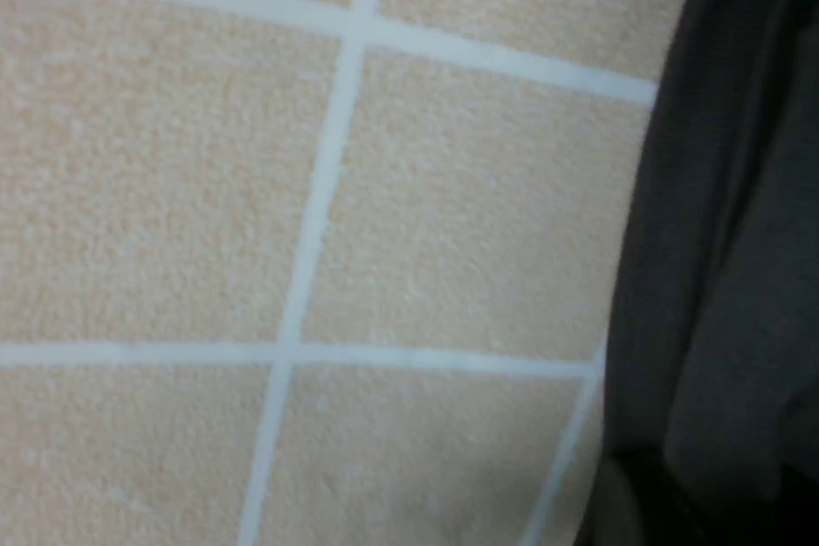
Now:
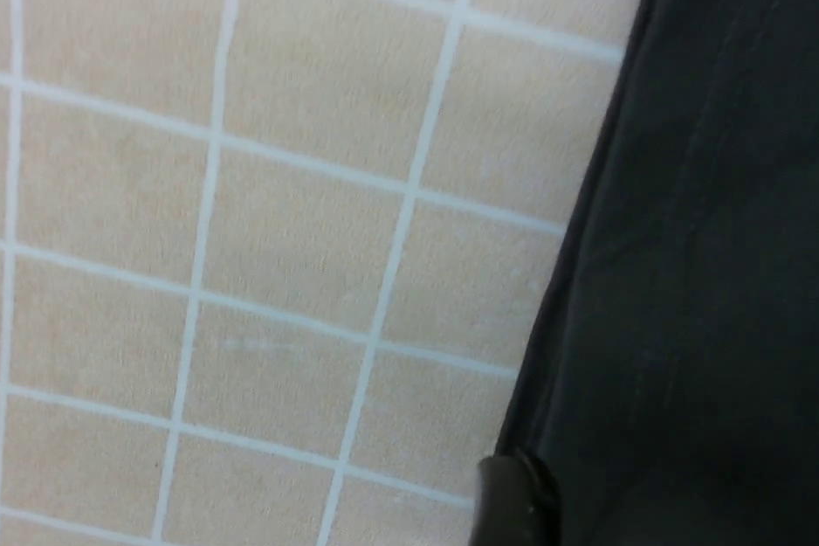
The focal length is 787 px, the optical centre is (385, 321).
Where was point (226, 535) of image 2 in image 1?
out of view
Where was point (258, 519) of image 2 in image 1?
out of view
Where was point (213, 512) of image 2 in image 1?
out of view
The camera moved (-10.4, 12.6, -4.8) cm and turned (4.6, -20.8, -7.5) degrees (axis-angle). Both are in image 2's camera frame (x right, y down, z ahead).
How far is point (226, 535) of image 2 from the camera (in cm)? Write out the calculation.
In image 1: out of view, so can't triangulate
Depth by eye ≈ 23.1 cm
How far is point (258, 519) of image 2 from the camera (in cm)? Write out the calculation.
In image 1: out of view, so can't triangulate
Depth by eye ≈ 22.8 cm
